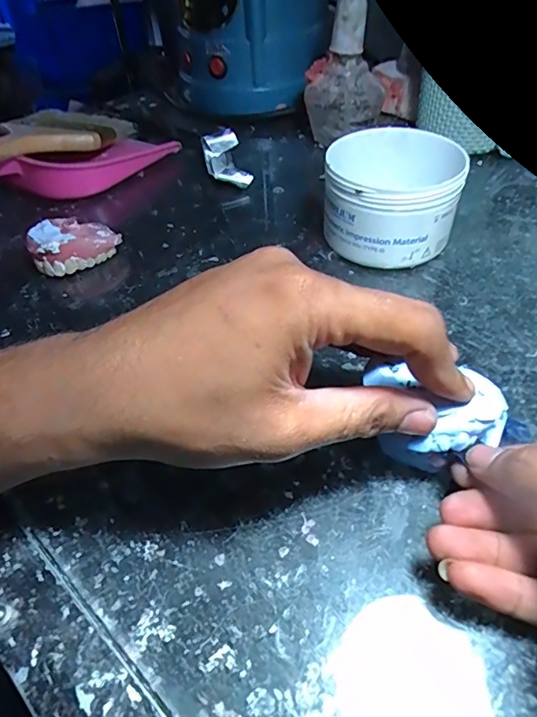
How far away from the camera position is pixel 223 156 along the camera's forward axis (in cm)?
44.2

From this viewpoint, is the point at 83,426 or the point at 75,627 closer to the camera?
the point at 83,426

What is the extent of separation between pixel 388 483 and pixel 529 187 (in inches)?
12.60

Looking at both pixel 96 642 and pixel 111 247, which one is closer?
pixel 96 642

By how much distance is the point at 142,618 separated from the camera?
0.623 feet

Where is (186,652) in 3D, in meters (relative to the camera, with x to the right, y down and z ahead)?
(-0.031, 0.109, 0.181)

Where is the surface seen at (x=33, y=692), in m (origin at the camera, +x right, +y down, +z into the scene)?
(-0.085, 0.120, 0.176)

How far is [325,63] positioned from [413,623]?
1.769 ft

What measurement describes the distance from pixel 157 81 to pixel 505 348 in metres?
0.534

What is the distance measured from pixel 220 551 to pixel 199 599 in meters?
0.020

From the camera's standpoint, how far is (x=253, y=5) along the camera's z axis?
17.63 inches

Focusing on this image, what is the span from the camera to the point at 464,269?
0.334 meters

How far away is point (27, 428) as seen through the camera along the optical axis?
6.47 inches

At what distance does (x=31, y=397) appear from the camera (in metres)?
0.167

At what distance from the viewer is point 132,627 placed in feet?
0.620

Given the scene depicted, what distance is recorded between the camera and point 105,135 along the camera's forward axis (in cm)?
45.3

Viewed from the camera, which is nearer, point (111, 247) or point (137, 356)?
point (137, 356)

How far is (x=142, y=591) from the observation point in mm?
197

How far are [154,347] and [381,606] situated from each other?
458mm

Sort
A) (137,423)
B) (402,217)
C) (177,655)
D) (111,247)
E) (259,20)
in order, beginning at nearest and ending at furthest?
(137,423) < (177,655) < (402,217) < (111,247) < (259,20)

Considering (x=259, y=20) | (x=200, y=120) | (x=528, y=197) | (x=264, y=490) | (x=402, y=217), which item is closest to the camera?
(x=264, y=490)

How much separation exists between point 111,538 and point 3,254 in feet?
0.848

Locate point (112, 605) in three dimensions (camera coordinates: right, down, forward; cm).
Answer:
(-6.3, 9.9, 19.5)
